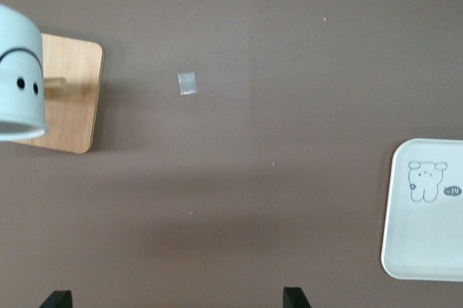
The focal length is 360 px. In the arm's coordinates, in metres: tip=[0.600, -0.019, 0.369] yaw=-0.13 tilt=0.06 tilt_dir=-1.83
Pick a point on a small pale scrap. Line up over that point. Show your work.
Small pale scrap: at (188, 84)
Where the gripper would land: (198, 166)
Error right in the image ≈ -0.012 m
Error up in the image ≈ 0.121 m
Image right, in the arm's axes = (cos(yaw), sin(yaw)) = (cos(-0.13), sin(-0.13)) = (0.992, -0.130)
Image up, in the arm's axes = (-sin(yaw), cos(yaw)) = (0.130, 0.992)
Move = error right * image right + error up * image up = -0.012 * (0.992, -0.130) + 0.121 * (0.130, 0.992) = (0.004, 0.122) m
Target = tip + move = (0.600, -0.019) + (0.004, 0.122) = (0.604, 0.103) m
Length of the move = sqrt(0.004^2 + 0.122^2) = 0.122 m
Lined up before moving (within 0.02 m)? 0.122 >= 0.02, so no
